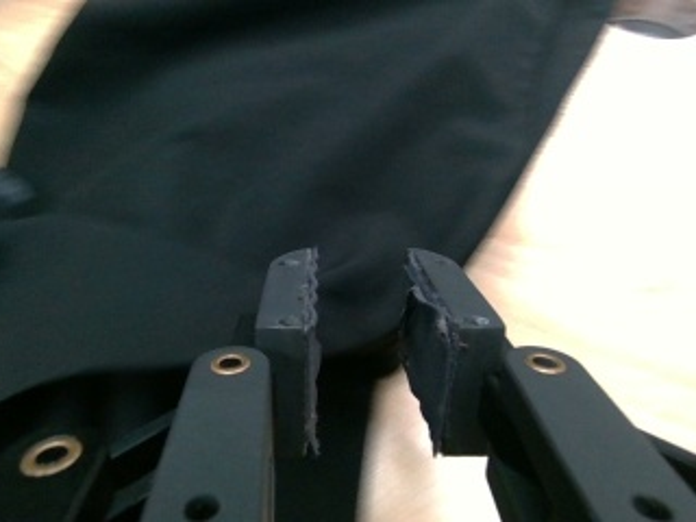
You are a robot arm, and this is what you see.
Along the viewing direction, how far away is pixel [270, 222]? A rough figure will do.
~0.17 m

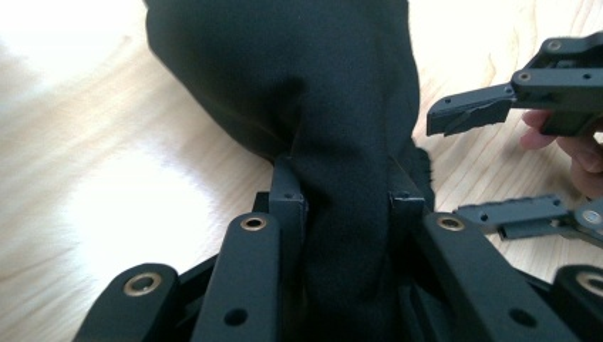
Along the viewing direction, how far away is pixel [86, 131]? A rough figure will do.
~0.14 m

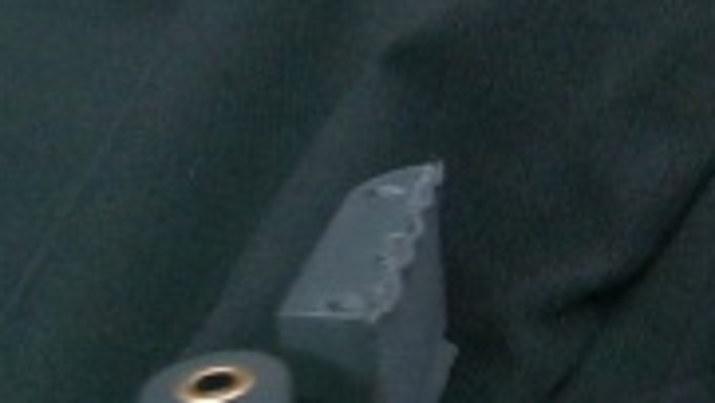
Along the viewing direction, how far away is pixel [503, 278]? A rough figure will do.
~0.10 m

